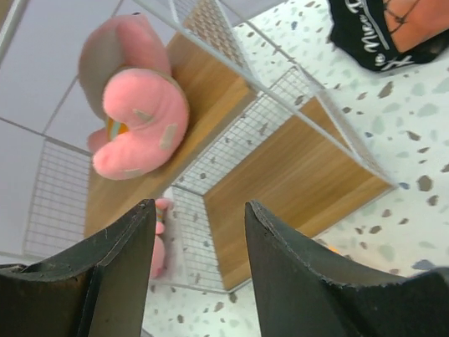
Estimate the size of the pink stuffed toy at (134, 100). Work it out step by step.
Actual size ≈ 13.8 cm
Opposite edges: (123, 16), (144, 173)
Size in pixels = √((144 − 123)² + (173 − 16)²) = 158 px
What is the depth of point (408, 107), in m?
0.401
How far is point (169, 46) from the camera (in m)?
0.390
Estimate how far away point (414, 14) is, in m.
0.355
